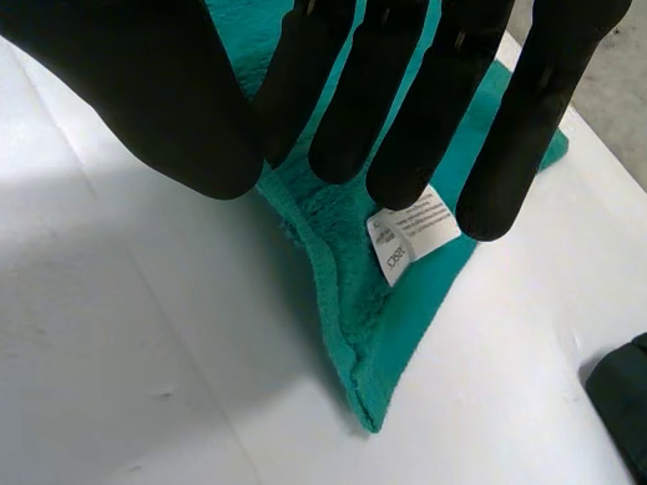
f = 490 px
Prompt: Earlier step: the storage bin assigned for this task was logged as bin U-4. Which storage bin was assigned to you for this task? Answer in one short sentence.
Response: The assigned storage bin was U-4.

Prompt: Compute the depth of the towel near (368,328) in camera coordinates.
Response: Around 15 cm.

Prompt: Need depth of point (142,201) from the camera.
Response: Around 14 cm.

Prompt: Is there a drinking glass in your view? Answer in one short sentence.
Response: No, there is no drinking glass in view.

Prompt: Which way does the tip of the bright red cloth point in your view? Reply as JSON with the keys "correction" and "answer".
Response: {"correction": "The cloth is teal green, not bright red.", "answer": "Its tip points toward the bottom of the view."}

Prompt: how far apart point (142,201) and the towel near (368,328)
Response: Around 8 cm.

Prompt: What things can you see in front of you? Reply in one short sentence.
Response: I can see a teal cloth with a white tag, a white surface, my black gripper fingers and a dark object at the right edge.

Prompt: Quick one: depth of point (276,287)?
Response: Around 15 cm.

